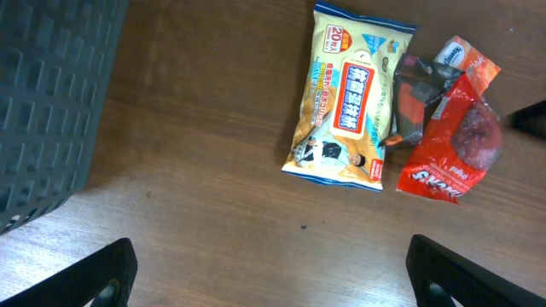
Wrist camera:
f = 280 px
Should someone who says the yellow pack located at (336,157) appears left of the gripper in the wrist camera view be corrected?
Yes
When the small orange packet located at (459,55) and the yellow pack located at (336,157) are slid together sideways, which edge of the yellow pack located at (336,157) makes contact, left or right?
Right
